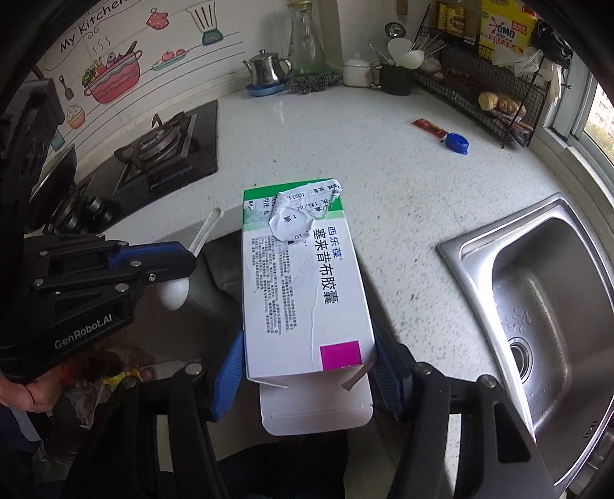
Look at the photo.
What depth would a depth sensor at the camera report for the spoon seen at (207,230)?
A. 3.4 cm B. 7.3 cm C. 15.6 cm
C.
Work out how far pixel (135,140) is from the camera's viewpoint.
A. 83.1 cm B. 133.5 cm C. 51.8 cm D. 214.3 cm
C.
From where this photo was taken, how far away is pixel (181,91)?
A. 32.7 cm B. 21.3 cm C. 50.3 cm
C.
Pixel (272,106) or pixel (121,211): which one is farther away from the camera?
A. pixel (272,106) B. pixel (121,211)
A.
